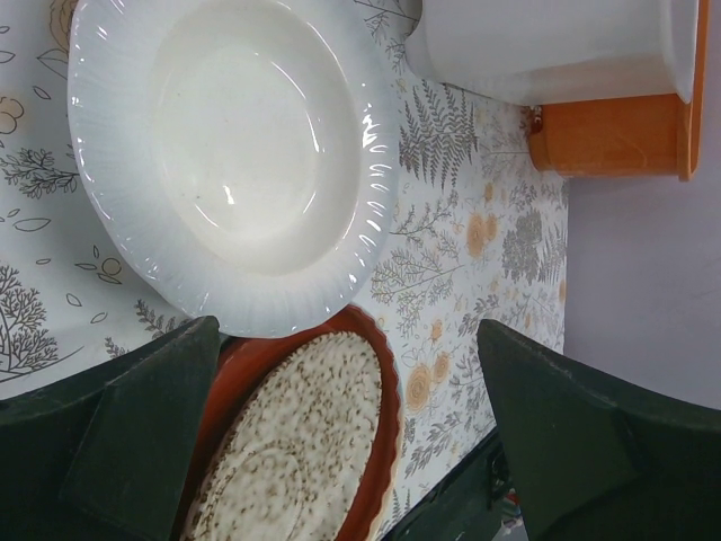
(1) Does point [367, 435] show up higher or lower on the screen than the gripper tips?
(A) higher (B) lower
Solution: (B)
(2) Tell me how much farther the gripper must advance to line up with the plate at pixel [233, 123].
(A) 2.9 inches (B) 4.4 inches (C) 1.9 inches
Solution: (B)
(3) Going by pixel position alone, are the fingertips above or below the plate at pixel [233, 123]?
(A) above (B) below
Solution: (B)
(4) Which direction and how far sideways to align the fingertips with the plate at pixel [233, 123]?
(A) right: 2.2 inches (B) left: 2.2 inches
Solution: (B)
